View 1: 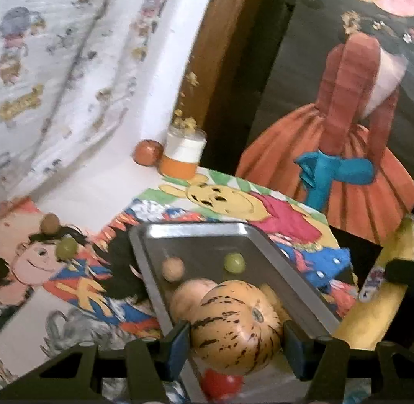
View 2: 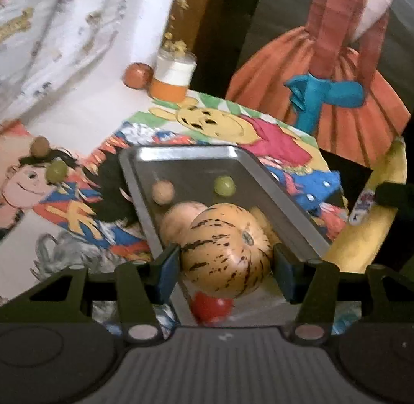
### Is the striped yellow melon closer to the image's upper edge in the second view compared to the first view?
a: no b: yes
b

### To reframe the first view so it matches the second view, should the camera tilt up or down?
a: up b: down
b

